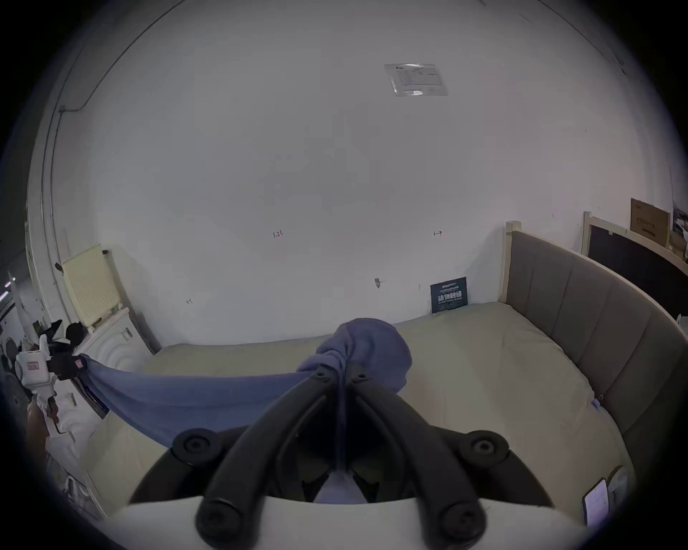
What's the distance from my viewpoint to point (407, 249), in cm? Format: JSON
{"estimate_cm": 75.9}

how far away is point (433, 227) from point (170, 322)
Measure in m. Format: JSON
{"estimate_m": 1.554}

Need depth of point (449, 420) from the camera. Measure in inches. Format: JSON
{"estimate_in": 14.9}

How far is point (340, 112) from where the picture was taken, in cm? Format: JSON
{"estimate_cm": 58.0}

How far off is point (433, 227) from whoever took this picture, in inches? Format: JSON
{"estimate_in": 28.4}

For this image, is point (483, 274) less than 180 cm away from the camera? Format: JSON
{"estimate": true}

